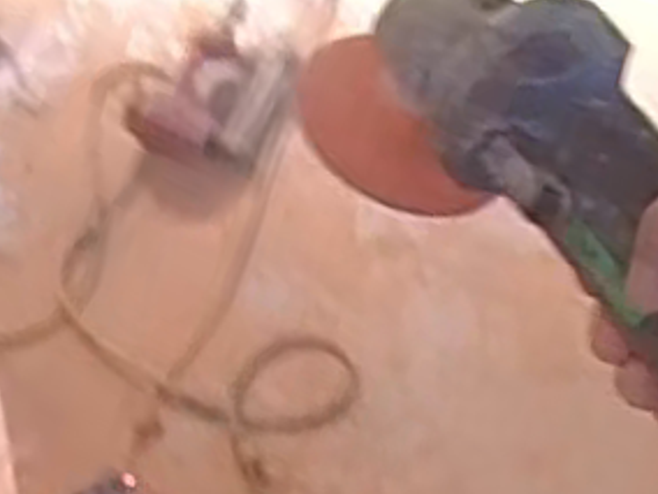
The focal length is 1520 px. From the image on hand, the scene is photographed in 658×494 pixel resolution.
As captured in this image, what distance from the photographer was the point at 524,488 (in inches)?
66.26

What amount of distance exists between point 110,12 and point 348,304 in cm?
62.0

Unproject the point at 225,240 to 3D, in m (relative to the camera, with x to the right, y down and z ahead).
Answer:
(-0.131, -0.008, 1.950)

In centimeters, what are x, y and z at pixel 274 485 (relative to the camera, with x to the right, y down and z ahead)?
(-6.0, 26.2, 165.9)

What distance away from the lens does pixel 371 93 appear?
605 mm

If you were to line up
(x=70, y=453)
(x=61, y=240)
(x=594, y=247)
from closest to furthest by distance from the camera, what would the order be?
(x=594, y=247)
(x=70, y=453)
(x=61, y=240)

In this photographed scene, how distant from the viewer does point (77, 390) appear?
1.687 meters

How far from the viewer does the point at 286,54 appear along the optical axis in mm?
2091

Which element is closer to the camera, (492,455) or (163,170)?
(492,455)

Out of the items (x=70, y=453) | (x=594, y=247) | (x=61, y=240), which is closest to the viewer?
(x=594, y=247)

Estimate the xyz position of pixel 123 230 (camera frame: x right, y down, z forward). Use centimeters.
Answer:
(-25.4, -2.0, 190.5)

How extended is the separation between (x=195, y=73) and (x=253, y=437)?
1.763 feet

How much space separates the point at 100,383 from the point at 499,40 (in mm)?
1223

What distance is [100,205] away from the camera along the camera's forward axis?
1901mm

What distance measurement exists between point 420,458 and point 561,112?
1.211 m

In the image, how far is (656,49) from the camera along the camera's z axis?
2241 mm

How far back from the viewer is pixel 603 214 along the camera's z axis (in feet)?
1.746

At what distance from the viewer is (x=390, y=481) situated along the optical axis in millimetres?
1697

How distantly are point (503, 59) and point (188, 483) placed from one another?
1166mm

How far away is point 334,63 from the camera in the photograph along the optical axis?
23.87 inches

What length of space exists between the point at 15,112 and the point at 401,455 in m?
0.696

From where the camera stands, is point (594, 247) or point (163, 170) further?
point (163, 170)
